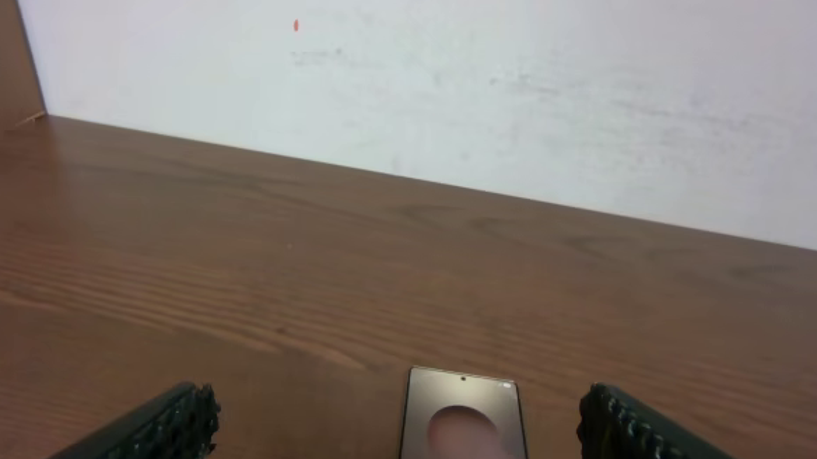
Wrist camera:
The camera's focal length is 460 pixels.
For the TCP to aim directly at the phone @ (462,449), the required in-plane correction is 3.8 cm right and 15.8 cm down.
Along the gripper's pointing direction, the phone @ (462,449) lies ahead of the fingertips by 12.1 cm.
